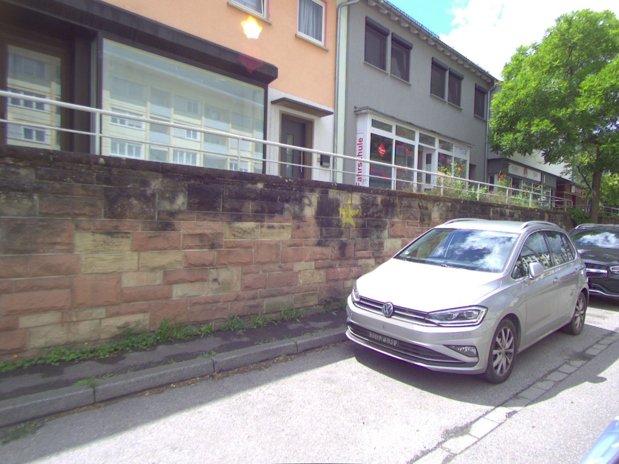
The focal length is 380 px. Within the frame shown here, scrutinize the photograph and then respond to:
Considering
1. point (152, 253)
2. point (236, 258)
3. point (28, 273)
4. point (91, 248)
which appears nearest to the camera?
point (28, 273)

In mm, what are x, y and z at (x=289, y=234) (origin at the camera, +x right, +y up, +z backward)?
(-259, -27, -5210)

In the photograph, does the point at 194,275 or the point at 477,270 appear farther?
the point at 194,275

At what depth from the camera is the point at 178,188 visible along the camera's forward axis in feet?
13.7

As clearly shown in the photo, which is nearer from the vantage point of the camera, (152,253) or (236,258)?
(152,253)

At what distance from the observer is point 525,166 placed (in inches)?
770

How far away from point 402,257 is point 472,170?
14.4m

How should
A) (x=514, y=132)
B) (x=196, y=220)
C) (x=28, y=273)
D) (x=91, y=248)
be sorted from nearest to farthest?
(x=28, y=273)
(x=91, y=248)
(x=196, y=220)
(x=514, y=132)

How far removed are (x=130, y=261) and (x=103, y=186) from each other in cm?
76

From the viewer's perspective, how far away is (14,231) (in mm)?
3332

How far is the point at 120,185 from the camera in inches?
152

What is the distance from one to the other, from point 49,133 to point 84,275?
4.40 metres

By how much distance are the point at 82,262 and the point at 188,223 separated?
1.08 meters

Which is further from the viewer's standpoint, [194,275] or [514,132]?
[514,132]

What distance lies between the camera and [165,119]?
424 cm

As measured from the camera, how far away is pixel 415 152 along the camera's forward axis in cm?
1308

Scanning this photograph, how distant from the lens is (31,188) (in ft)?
11.1

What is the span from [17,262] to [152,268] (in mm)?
1128

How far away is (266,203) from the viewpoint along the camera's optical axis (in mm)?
4929

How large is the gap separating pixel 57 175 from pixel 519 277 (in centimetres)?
462

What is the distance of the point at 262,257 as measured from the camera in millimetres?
4976

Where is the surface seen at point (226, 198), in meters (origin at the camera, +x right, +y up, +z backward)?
(-0.99, 0.39, -4.59)

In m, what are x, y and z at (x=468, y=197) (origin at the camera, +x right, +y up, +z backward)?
(3.39, 0.70, -8.10)
